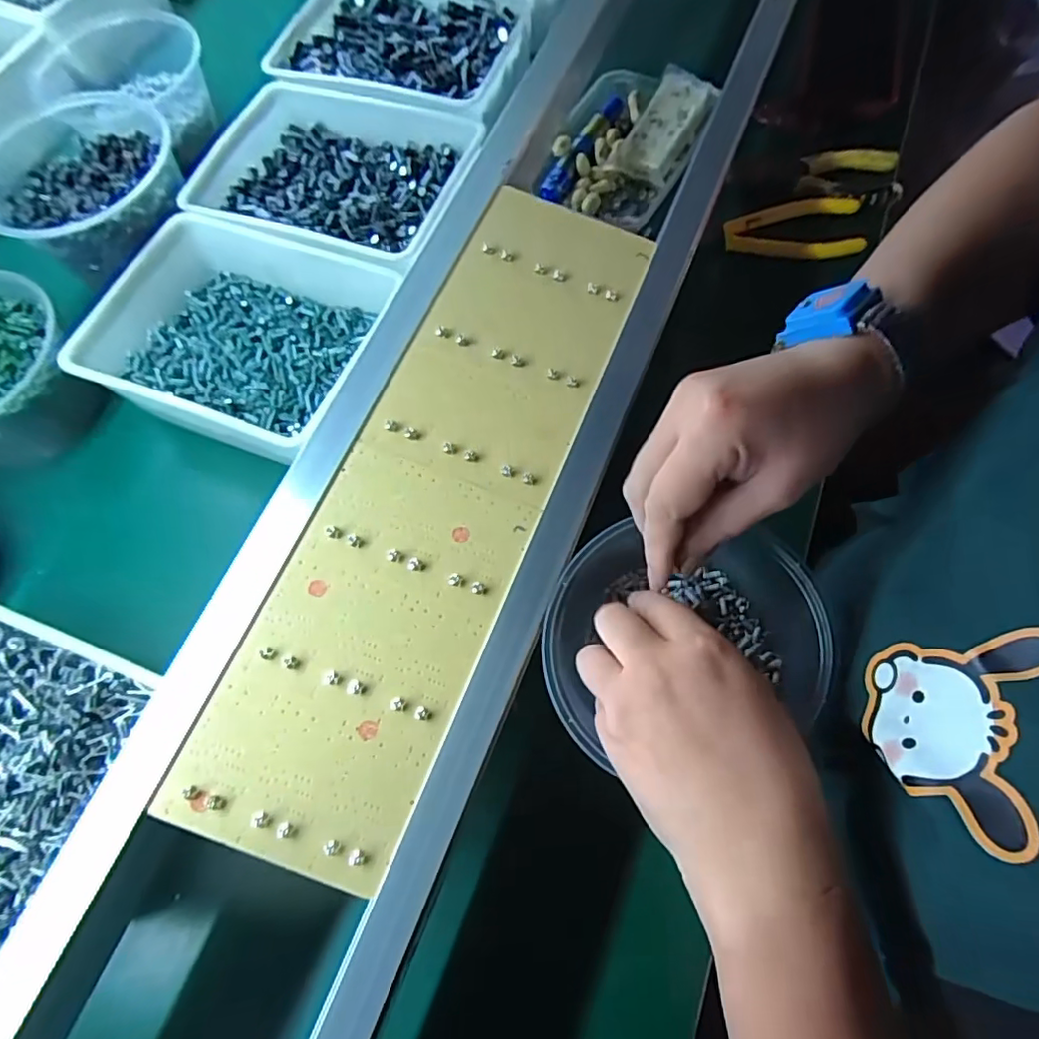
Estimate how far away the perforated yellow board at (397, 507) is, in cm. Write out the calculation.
Endpoints: (549, 206), (258, 859)
True size ≈ 39.1 cm
Size in the image = √((549 − 258)² + (859 − 206)²) = 715 px
Focal length ≈ 570 px
Depth = focal length × true size ÷ size in the image = 570 × 39.1 ÷ 715 = 31.2 cm
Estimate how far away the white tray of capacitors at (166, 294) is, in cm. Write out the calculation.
Endpoints: (95, 307), (319, 418)
True size ≈ 17.4 cm
Size in the image = √((319 − 95)² + (418 − 307)²) = 250 px
Depth = focal length × true size ÷ size in the image = 570 × 17.4 ÷ 250 = 39.7 cm
